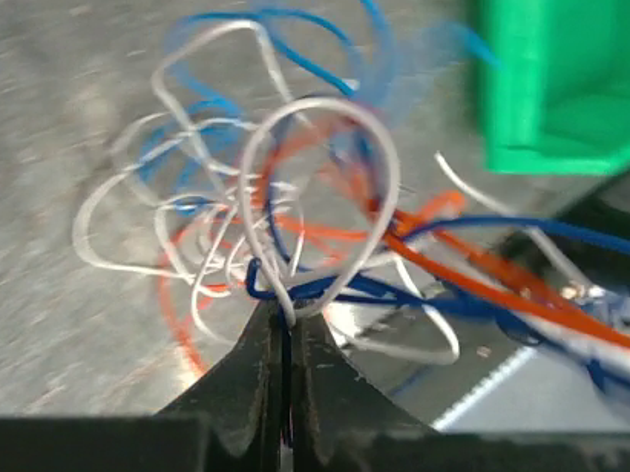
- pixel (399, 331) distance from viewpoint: 39.4cm
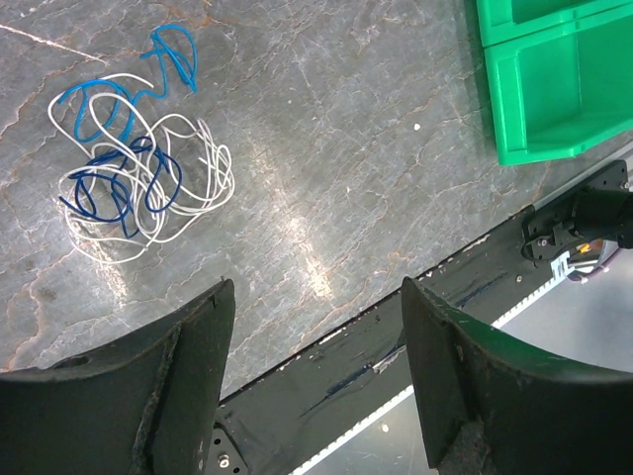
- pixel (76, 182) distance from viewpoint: 28.0cm
